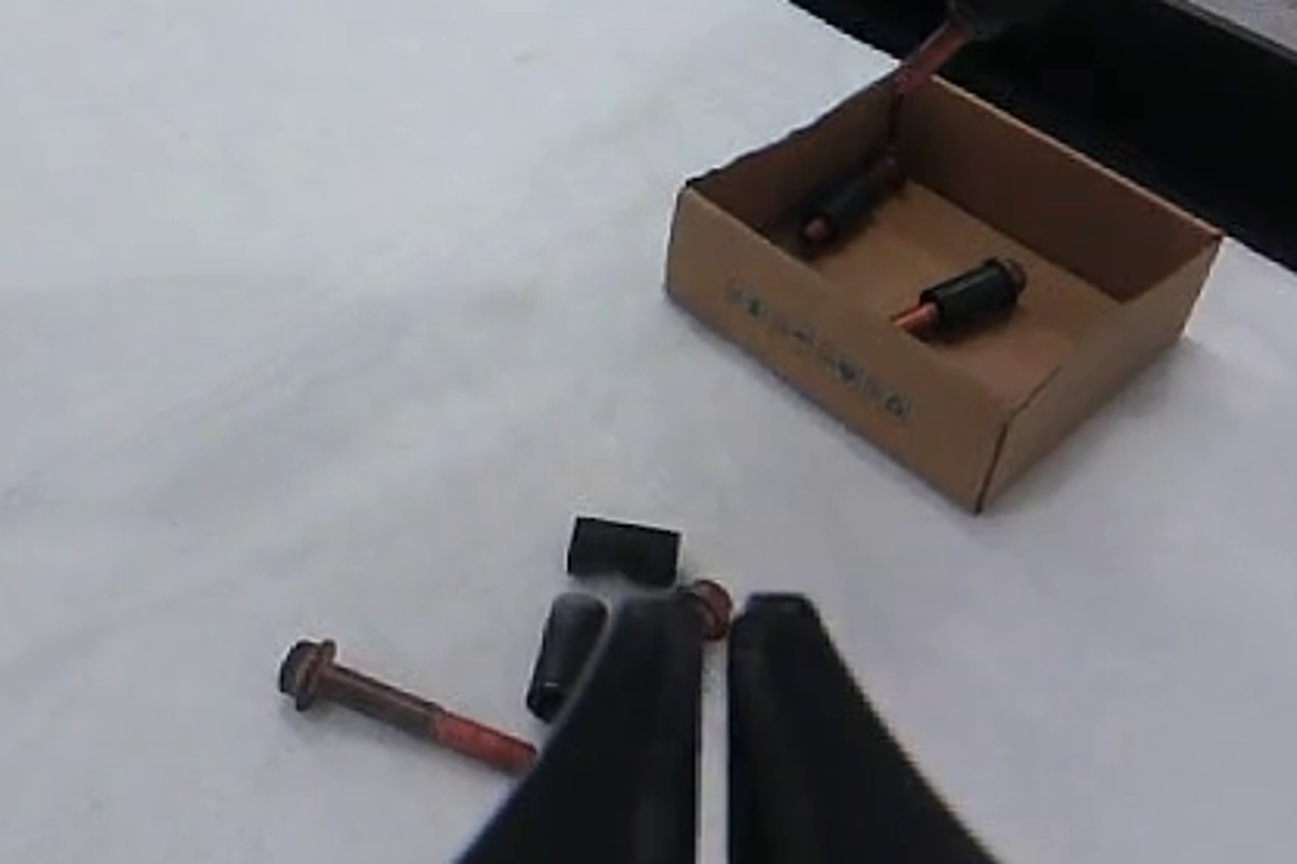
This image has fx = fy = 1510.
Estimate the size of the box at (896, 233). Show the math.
Physical size ≈ 15.9 cm
Endpoints: (773, 147), (1118, 389)
Size in pixels = √((1118 - 773)² + (389 - 147)²) = 421 px
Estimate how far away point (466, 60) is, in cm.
68.6
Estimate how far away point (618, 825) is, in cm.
7.9
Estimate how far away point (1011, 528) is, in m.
0.515
